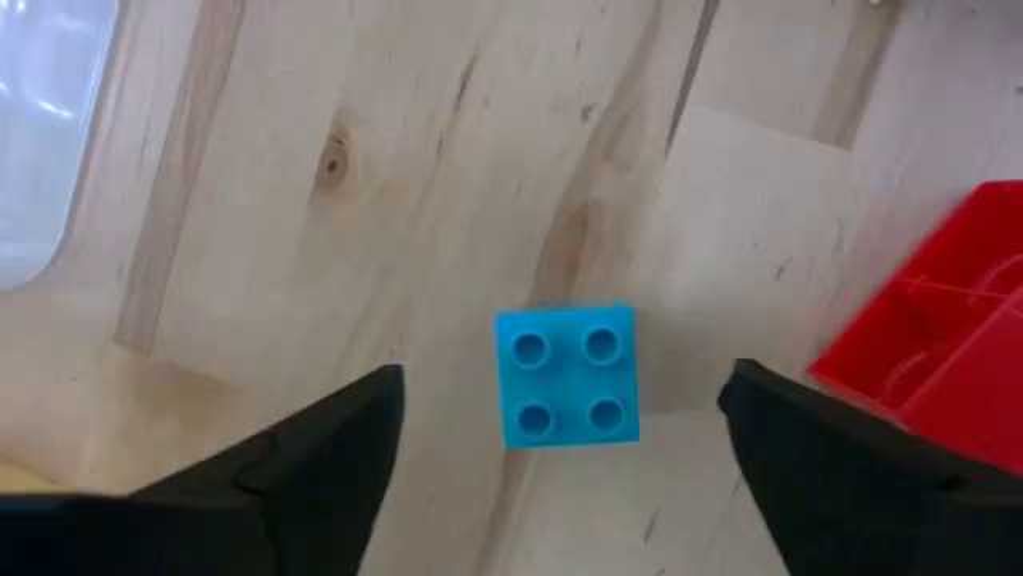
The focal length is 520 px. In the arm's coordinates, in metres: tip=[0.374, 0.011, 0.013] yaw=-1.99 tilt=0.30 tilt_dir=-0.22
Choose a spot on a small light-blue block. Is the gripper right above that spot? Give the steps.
Small light-blue block: at (566, 373)
Going straight down, the gripper lands at: (562, 374)
Offset right in the image: about 0.001 m
Offset up in the image: about 0.000 m
Image right, in the arm's axes = (cos(yaw), sin(yaw)) = (cos(-1.99), sin(-1.99)) = (-0.407, -0.913)
Image up, in the arm's axes = (-sin(yaw), cos(yaw)) = (0.913, -0.407)
Move = offset right * image right + offset up * image up = 0.001 * (-0.407, -0.913) + 0.000 * (0.913, -0.407) = (0.000, -0.001) m
Goal = tip + move = (0.374, 0.011) + (0.000, -0.001) = (0.374, 0.010) m
Distance to move = sqrt(0.000^2 + (-0.001)^2) = 0.001 m
Lined up (within 0.02 m)? 0.001 < 0.02, so yes
